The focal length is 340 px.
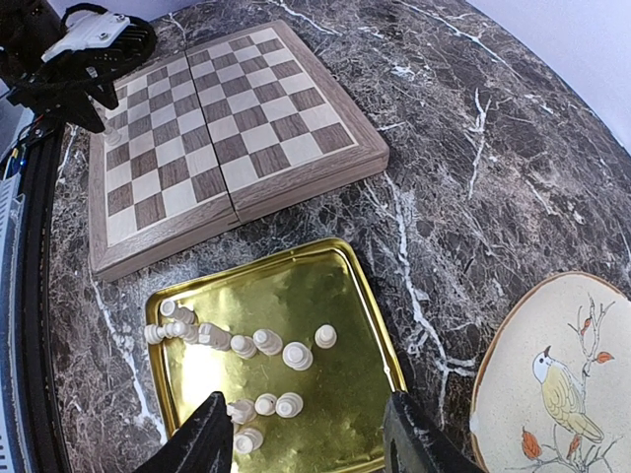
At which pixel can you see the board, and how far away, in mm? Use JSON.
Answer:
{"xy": [228, 109], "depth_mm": 325}

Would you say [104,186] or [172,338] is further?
[104,186]

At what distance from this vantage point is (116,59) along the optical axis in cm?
20.5

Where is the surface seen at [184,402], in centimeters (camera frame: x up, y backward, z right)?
(-12.5, -22.5, -9.2)

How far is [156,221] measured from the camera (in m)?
0.272

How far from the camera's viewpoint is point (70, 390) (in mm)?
232

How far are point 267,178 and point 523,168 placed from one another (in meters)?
0.256

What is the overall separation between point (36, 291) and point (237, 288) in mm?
237

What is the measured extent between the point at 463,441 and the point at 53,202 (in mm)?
484

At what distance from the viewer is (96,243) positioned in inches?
10.59

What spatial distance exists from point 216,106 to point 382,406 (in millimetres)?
317

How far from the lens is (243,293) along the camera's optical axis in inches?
10.23

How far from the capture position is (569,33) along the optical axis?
32.4 centimetres

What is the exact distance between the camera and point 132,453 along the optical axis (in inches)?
8.18

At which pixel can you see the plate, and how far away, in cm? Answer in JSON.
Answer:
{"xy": [552, 395], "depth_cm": 19.0}

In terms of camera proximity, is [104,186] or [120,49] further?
[104,186]

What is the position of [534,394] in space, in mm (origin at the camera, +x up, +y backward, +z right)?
(-117, -194, 170)

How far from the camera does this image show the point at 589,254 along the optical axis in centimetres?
24.5

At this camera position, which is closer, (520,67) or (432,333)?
(432,333)
